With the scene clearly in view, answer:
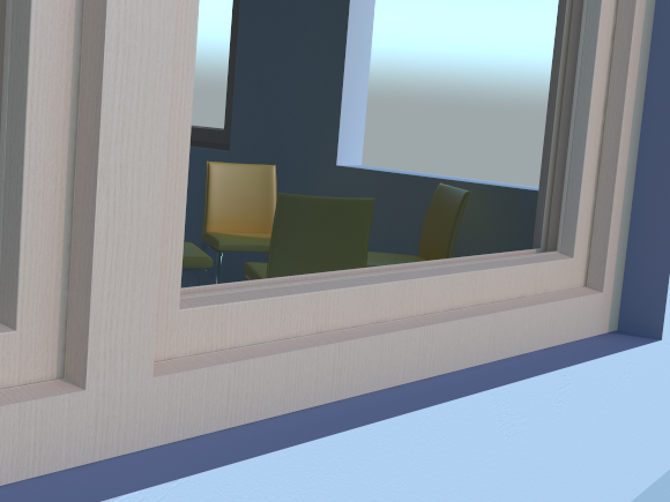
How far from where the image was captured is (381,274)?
1.16 meters

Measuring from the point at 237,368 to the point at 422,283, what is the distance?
12.8 inches

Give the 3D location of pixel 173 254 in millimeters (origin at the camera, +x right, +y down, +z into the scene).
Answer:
(-141, 3, 889)

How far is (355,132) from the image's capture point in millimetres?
5155

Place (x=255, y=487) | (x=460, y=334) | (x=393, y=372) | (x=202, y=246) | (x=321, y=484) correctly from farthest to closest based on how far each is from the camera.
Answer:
(x=202, y=246)
(x=460, y=334)
(x=393, y=372)
(x=321, y=484)
(x=255, y=487)

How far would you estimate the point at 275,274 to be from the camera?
11.8 feet

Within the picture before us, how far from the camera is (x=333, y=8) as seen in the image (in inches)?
198

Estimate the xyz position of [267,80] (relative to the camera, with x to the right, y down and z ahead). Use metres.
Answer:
(-0.35, -0.90, 5.34)

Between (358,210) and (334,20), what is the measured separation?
1.77 meters

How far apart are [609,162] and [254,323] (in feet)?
2.33

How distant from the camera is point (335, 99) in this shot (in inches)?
199

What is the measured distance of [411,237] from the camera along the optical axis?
4.82 meters

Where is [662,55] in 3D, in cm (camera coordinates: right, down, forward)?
(46, -28, 149)

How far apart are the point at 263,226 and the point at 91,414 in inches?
162

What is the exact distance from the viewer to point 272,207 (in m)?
4.92

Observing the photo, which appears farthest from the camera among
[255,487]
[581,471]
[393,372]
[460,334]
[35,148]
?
[581,471]

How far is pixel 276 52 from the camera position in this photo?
529 centimetres

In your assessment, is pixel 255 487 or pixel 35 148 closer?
pixel 35 148

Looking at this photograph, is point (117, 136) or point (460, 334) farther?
point (460, 334)

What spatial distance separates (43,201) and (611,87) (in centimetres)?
95

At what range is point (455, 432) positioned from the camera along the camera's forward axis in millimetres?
1121

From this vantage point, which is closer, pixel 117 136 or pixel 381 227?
pixel 117 136

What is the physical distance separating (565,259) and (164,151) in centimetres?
78
